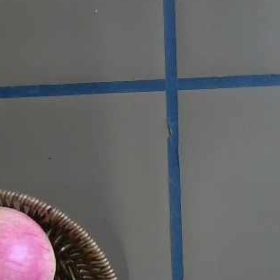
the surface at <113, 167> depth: 36.4 cm.
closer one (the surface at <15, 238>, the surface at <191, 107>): The surface at <15, 238>.
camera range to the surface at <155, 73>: 35.9 cm.
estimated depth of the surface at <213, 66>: 35.6 cm.
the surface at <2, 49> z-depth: 36.4 cm.
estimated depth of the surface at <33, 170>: 36.7 cm.
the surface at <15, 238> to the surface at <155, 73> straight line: 17.5 cm.
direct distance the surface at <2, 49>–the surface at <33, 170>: 10.9 cm.
